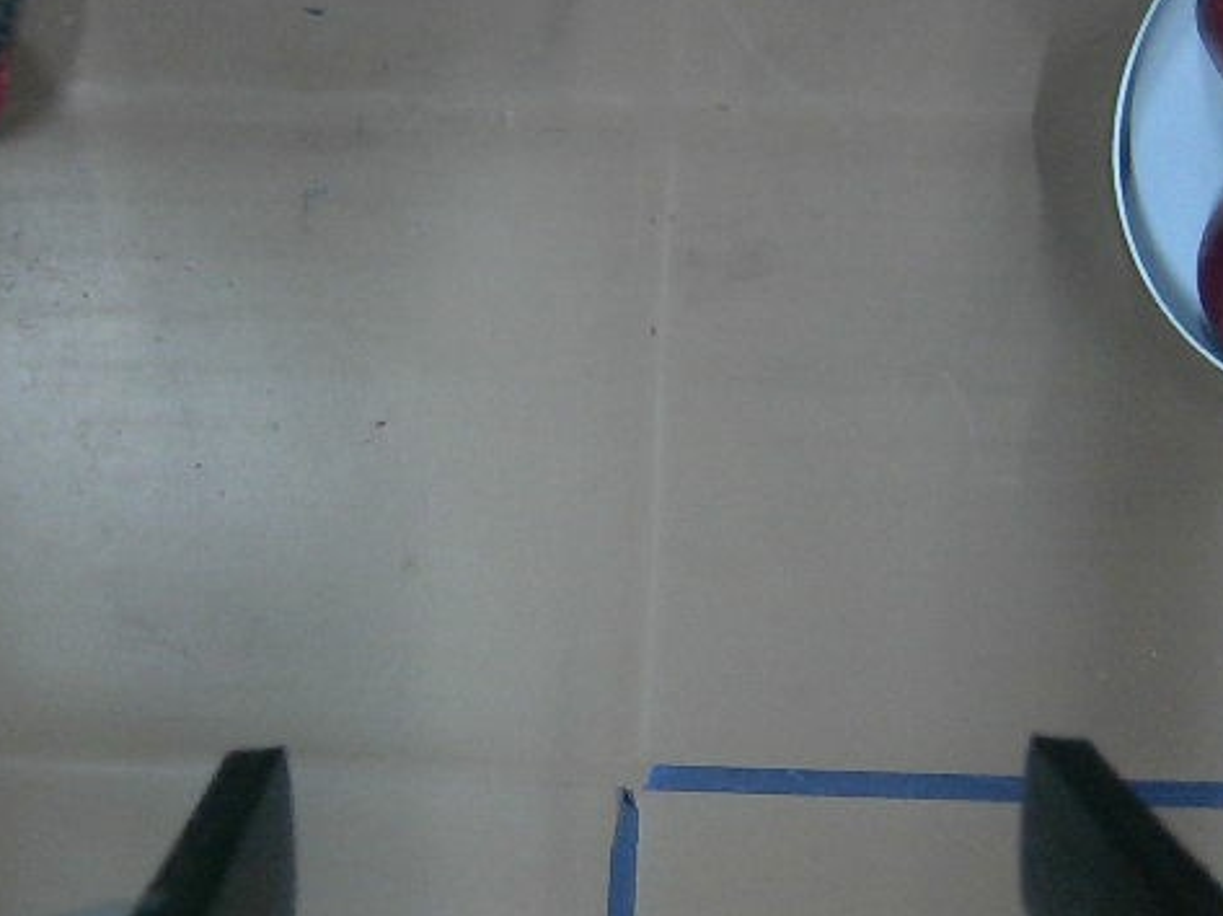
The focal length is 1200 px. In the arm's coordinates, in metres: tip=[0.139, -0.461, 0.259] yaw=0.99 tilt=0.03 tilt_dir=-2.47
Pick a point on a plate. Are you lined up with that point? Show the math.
Plate: at (1185, 130)
Where the gripper would land: (621, 445)
Gap right in the image ≈ 0.185 m
Gap up in the image ≈ 0.104 m
Image right, in the arm's axes = (cos(yaw), sin(yaw)) = (cos(0.99), sin(0.99)) = (0.549, 0.836)
Image up, in the arm's axes = (-sin(yaw), cos(yaw)) = (-0.836, 0.549)
Move = gap right × image right + gap up × image up = 0.185 × (0.549, 0.836) + 0.104 × (-0.836, 0.549) = (0.015, 0.212) m
Target = tip + move = (0.139, -0.461) + (0.015, 0.212) = (0.154, -0.249) m
Distance to move = √(0.015² + 0.212²) = 0.213 m
Lined up (within 0.02 m)? 0.213 ≥ 0.02, so no
